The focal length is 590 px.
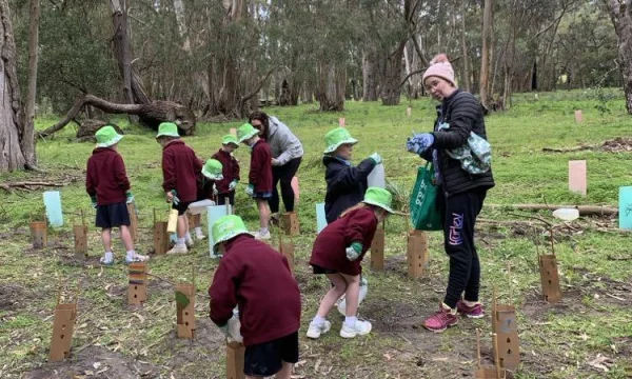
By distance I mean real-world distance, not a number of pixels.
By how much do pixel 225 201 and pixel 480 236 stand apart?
8.87ft

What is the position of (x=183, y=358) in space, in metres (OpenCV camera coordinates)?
(-0.83, 1.06, 3.71)

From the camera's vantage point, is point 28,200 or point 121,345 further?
point 28,200

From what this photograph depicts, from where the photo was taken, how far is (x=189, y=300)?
3.82 m

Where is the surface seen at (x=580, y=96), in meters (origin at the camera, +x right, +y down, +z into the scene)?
(13.62, -4.79, 30.33)

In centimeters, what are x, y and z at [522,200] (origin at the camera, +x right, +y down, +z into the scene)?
(258, 14, 735)

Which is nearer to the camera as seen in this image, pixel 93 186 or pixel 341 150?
pixel 341 150

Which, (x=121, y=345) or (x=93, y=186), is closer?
(x=121, y=345)

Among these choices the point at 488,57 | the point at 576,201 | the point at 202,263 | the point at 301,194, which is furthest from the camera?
the point at 488,57

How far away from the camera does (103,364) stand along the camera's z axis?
3.65 meters

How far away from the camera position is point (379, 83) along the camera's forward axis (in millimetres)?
43406

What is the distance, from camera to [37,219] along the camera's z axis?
743 centimetres

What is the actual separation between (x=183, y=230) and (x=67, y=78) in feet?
57.7

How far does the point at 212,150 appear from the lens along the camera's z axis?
14.9 m

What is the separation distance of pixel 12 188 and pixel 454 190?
8.14 metres

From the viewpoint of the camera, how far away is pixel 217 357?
3.70 metres

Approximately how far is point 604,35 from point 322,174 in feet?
152

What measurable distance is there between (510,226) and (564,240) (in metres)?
0.65

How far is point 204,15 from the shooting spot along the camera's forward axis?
27.4 metres

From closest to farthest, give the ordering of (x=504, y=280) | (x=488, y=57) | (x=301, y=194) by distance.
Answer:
(x=504, y=280)
(x=301, y=194)
(x=488, y=57)

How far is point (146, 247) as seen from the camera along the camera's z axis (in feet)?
21.1

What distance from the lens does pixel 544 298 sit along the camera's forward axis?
439cm

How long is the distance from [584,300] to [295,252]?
276cm
